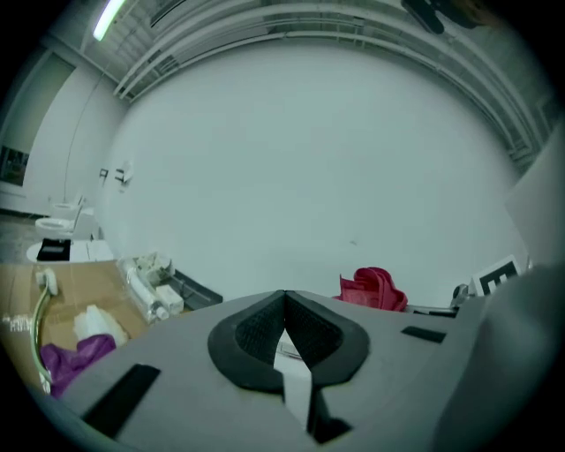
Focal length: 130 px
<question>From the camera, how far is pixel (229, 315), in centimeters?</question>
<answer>6.8 centimeters</answer>
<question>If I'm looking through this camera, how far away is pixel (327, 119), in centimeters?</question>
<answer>48.1 centimeters</answer>
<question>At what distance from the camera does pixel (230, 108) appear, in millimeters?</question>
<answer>579 millimeters</answer>
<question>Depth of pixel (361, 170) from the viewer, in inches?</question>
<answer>17.5 inches</answer>
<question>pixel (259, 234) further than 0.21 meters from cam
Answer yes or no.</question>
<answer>yes</answer>
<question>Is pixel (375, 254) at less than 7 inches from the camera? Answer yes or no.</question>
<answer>no</answer>
